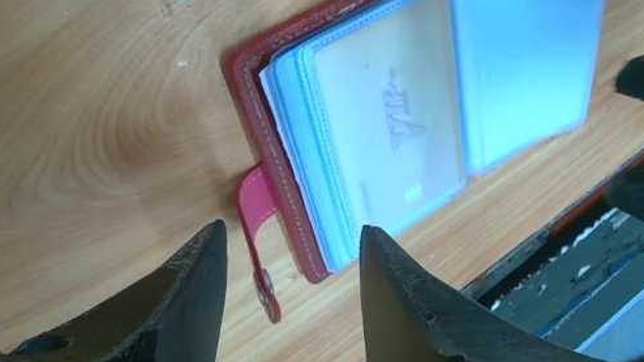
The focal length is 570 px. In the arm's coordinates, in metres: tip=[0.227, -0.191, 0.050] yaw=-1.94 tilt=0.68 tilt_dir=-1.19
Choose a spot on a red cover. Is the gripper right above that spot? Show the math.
Red cover: at (266, 192)
Spot straight below the gripper: (223, 171)
Error right in the picture ≈ 0.015 m
Error up in the picture ≈ -0.011 m
Picture right, in the arm's axes = (cos(yaw), sin(yaw)) = (cos(-1.94), sin(-1.94)) = (-0.361, -0.933)
Picture up, in the arm's axes = (-sin(yaw), cos(yaw)) = (0.933, -0.361)
Move = error right × picture right + error up × picture up = 0.015 × (-0.361, -0.933) + (-0.011) × (0.933, -0.361) = (-0.016, -0.010) m
New position = tip + move = (0.227, -0.191) + (-0.016, -0.010) = (0.211, -0.201) m
Distance to move = √((-0.016)² + (-0.010)²) = 0.019 m
Lined up (within 0.02 m)? 0.019 < 0.02, so yes
